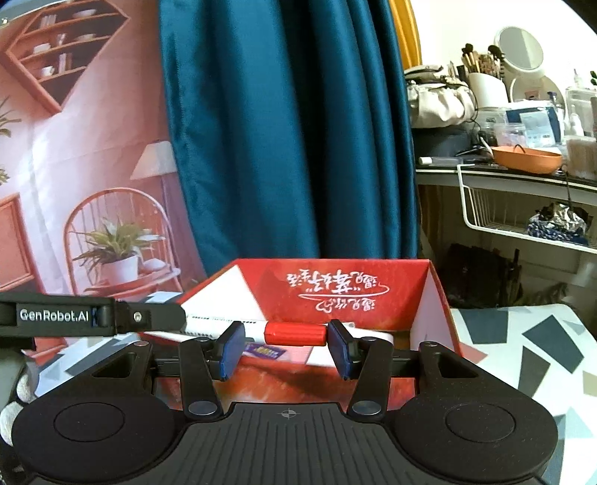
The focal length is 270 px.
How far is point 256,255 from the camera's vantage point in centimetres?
54.2

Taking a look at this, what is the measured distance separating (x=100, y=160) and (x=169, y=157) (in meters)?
0.260

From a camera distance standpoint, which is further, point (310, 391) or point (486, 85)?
point (486, 85)

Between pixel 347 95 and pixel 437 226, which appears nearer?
pixel 347 95

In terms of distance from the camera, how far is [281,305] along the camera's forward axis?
1.446 ft

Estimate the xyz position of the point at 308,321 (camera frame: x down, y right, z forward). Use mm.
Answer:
(95, 36, 431)

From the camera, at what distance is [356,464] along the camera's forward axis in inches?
1.56

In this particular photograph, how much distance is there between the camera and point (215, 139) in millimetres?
448

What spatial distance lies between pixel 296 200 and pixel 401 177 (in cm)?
20.2

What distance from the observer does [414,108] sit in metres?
0.469

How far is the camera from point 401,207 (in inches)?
19.29

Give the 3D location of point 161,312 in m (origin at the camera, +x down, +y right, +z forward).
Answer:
(0.029, -0.070, 0.144)

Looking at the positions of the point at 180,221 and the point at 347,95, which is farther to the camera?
the point at 180,221

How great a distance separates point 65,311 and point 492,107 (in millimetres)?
928

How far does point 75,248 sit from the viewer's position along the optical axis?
0.759m

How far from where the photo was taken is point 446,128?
1.619ft

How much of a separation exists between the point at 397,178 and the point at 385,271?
0.681ft

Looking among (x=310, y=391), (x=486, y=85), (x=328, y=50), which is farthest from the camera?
(x=486, y=85)

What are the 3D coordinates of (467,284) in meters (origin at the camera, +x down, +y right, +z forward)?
(0.069, 0.526, 0.684)

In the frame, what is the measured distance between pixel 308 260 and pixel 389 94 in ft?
1.147

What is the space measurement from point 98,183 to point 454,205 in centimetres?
120.3

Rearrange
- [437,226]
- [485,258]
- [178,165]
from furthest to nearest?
1. [437,226]
2. [485,258]
3. [178,165]

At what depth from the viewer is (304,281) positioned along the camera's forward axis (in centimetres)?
41.4
